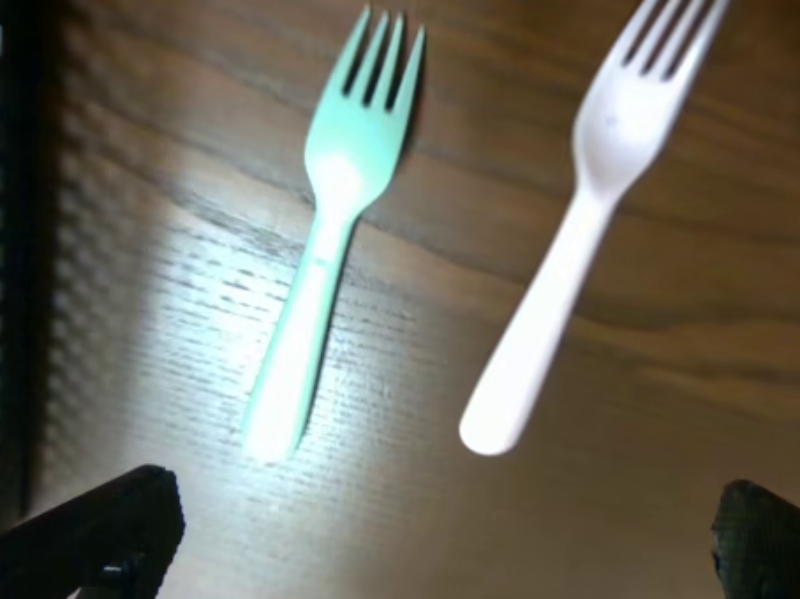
The fork seen at (649, 67) lies ahead of the gripper tips, along the gripper axis, by 9.9 cm.
The sideways correction needed to align the end effector with the fork seen at (649, 67) is 5.7 cm to the right.
